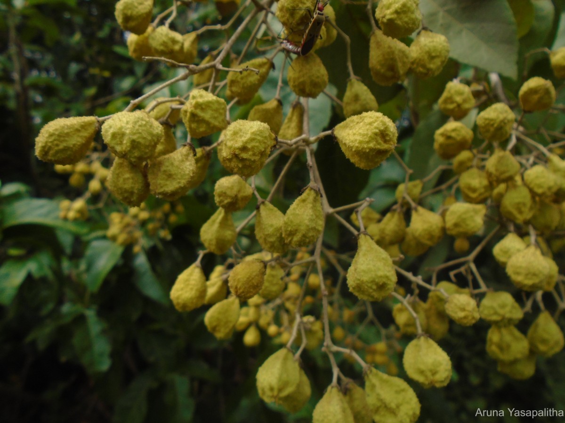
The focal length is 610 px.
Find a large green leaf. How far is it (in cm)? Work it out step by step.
Pixel: (100, 261)
Edges: (88, 289), (109, 240)
Apparent size = sqrt((109 - 88)^2 + (289 - 240)^2) = 53 px
Real size: about 5.7 cm
Depth = focal length * real size / apparent size = 610 * 5.7 / 53 = 65.6 cm
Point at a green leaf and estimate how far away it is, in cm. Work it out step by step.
Pixel: (92, 343)
Edges: (86, 309), (98, 372)
Apparent size = sqrt((98 - 86)^2 + (372 - 309)^2) = 64 px
Real size: about 7.2 cm
Depth = focal length * real size / apparent size = 610 * 7.2 / 64 = 68.6 cm
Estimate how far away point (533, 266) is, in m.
0.422
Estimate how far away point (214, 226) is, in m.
0.407
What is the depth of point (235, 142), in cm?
35.5
